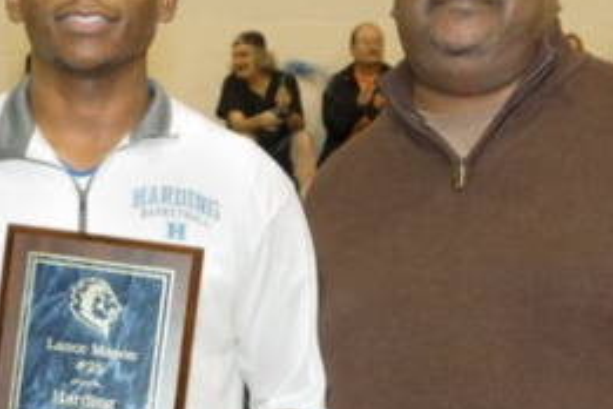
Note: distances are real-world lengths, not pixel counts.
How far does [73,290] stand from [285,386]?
0.41 metres

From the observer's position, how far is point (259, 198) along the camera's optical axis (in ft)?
7.41

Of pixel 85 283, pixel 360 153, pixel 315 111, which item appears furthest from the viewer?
pixel 315 111

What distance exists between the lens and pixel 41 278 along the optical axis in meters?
2.06

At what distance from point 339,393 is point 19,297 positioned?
57 cm

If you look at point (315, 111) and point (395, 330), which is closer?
point (395, 330)

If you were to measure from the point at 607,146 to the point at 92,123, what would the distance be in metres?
0.80

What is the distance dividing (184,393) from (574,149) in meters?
0.74

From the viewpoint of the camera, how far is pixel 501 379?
2.27 m

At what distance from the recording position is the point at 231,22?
36.6 feet

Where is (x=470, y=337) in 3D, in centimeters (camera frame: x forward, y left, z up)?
(229, -25, -20)

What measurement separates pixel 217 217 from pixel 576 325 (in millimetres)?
569

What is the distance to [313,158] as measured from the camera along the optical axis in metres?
10.2

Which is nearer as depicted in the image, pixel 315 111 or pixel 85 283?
pixel 85 283

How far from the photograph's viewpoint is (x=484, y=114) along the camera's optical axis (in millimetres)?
2473

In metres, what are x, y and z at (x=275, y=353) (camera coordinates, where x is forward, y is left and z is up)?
(2.28, 0.05, -0.23)

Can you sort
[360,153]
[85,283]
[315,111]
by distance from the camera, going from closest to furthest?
[85,283]
[360,153]
[315,111]

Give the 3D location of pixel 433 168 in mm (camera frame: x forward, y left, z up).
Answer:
(2429, -204, 58)

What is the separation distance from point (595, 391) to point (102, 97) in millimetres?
866

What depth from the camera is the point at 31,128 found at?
2.21 m

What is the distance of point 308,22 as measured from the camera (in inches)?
443

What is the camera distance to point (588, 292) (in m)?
2.28
